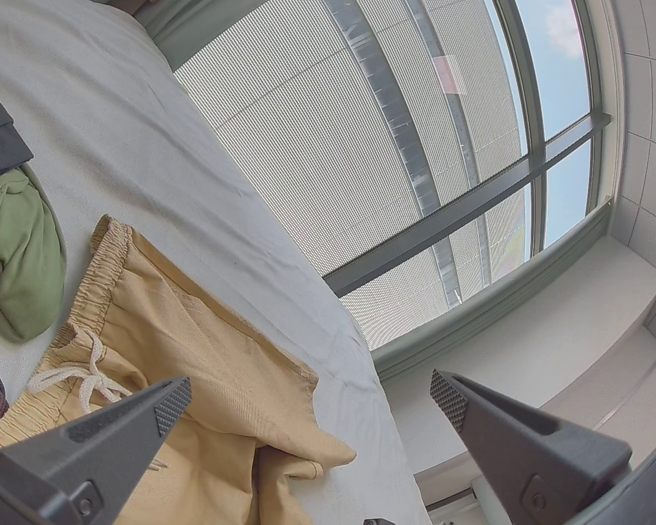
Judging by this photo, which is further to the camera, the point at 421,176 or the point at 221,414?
the point at 421,176

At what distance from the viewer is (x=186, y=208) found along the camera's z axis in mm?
420

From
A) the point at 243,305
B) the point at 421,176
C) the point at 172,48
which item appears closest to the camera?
the point at 243,305

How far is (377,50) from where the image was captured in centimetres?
92.8

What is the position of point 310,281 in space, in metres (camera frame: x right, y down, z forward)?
(-0.074, 0.078, 1.091)

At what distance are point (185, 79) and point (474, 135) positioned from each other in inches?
59.19

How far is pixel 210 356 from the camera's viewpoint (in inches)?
8.97

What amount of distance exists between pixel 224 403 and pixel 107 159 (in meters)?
0.344

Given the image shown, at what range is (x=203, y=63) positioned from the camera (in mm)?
783

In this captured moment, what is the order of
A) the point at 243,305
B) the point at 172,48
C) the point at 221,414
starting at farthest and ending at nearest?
the point at 172,48 → the point at 243,305 → the point at 221,414

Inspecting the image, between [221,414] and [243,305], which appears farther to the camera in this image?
[243,305]

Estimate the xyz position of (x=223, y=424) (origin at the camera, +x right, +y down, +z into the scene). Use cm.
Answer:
(-9.1, 14.7, 19.8)

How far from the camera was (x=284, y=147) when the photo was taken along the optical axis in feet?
3.560

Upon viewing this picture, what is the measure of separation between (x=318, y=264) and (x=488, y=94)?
4.592ft

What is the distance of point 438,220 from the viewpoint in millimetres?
1476

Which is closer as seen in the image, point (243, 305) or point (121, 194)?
point (121, 194)

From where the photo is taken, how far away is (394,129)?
1.164m

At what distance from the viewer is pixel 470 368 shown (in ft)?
6.081

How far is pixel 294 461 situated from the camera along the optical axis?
0.256m

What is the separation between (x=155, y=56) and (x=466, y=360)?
259.1cm

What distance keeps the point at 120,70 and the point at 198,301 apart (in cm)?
52.6

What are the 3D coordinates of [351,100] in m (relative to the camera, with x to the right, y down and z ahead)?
(0.117, -0.727, 1.036)

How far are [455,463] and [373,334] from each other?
125.2 centimetres
